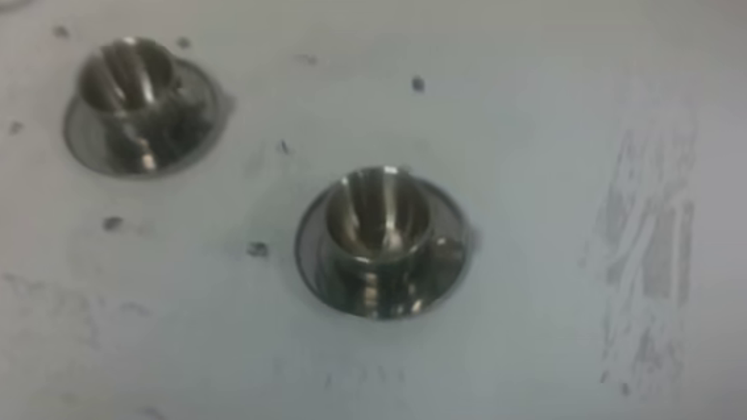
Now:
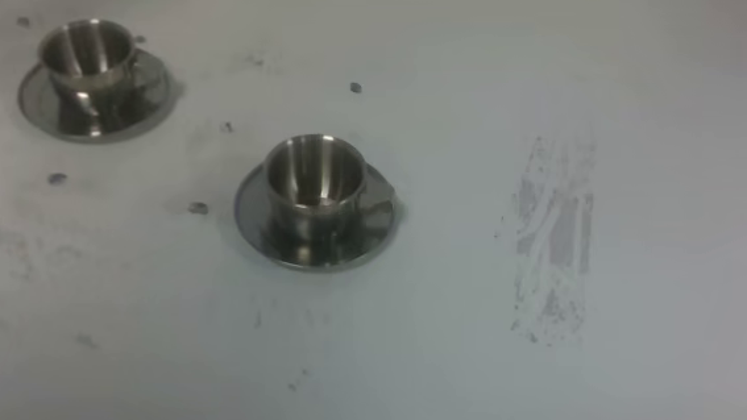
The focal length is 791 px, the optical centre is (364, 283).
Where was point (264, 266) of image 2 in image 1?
[330, 316]
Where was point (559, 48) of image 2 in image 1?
[649, 11]
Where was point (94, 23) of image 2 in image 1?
[130, 43]
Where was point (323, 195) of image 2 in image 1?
[388, 230]
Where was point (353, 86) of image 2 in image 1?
[415, 82]
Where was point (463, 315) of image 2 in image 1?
[547, 365]
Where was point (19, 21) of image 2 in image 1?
[55, 32]
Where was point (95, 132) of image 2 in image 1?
[147, 163]
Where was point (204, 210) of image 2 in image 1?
[265, 251]
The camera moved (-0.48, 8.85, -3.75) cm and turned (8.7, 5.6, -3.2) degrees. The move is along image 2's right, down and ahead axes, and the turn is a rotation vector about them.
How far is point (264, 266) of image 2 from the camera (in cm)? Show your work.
Match in image 1: (330, 316)
Lens distortion: small
With the camera's turn undone = (330, 316) rotated by (-8.7, -5.6, 3.2) degrees = (245, 435)
Shift in y = 435 - 266 = 169 px
Pixels from centre = 435 - 283 = 152 px
Depth = (focal length * move down - pixels from centre * move ahead) / shift = (791 * 8.85 - 152 * (-3.75)) / 169 = (7000.35 - (-570)) / 169 = 7570.35 / 169 = 44.8 cm
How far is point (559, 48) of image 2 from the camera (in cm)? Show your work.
Match in image 1: (649, 11)
Lens distortion: small
With the camera's turn undone = (649, 11) rotated by (-8.7, -5.6, 3.2) degrees = (566, 158)
Shift in y = 158 - 48 = 110 px
Pixels from centre = 158 - 283 = -125 px
Depth = (focal length * move down - pixels from centre * move ahead) / shift = (791 * 8.85 - (-125) * (-3.75)) / 110 = (7000.35 - 468.75) / 110 = 6531.6 / 110 = 59.4 cm
